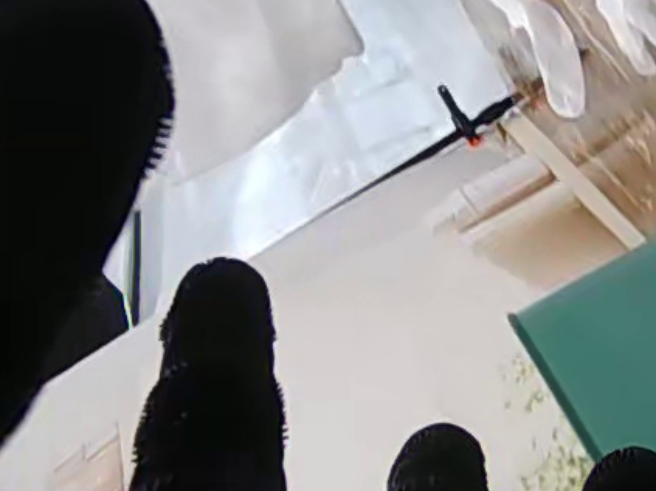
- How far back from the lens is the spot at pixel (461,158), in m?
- I'd say 1.326 m.
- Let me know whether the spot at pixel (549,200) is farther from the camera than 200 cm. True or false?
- false
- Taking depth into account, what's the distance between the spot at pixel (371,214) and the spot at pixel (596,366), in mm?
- Best guess: 1007 mm.
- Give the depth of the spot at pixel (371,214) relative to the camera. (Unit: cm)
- I'd estimate 135.8 cm.
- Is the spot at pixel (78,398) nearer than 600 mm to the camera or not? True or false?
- false
